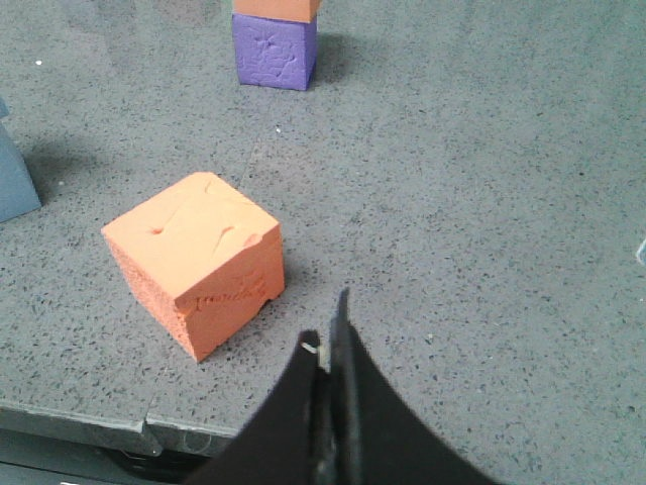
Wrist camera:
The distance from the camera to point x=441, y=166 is 0.363 m.
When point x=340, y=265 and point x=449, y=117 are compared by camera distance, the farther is point x=449, y=117.
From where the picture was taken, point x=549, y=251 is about 0.311 m away.
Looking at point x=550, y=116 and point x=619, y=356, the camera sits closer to point x=619, y=356.
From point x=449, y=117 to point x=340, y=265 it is 0.176 m.
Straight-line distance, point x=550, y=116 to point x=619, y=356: 0.213 m.
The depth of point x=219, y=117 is 0.399 m.
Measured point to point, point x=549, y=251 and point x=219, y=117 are 0.261 m apart.
